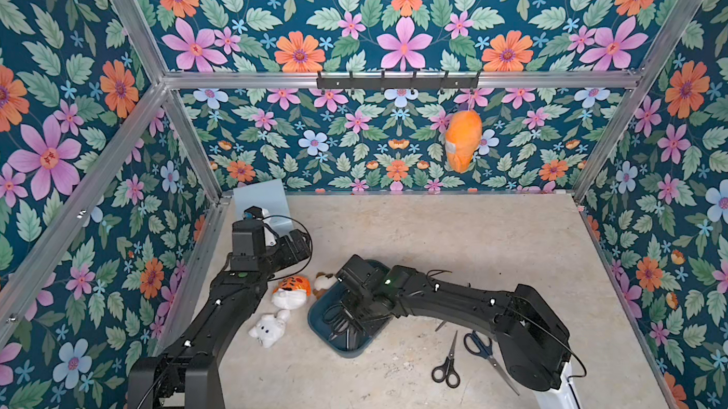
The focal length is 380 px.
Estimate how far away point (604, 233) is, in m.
1.145
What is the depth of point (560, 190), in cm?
124.7
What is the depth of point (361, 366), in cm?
88.4
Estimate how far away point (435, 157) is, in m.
1.167
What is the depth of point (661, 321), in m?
0.920
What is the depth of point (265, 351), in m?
0.906
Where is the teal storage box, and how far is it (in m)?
(324, 302), 0.919 m
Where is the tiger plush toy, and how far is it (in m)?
(293, 292), 0.940 m
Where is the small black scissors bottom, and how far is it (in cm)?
(447, 372), 86.6 cm
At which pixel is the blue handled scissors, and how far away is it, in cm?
(480, 342), 90.8 cm
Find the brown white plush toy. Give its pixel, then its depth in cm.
(324, 282), 98.9 cm
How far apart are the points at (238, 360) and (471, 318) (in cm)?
59.5
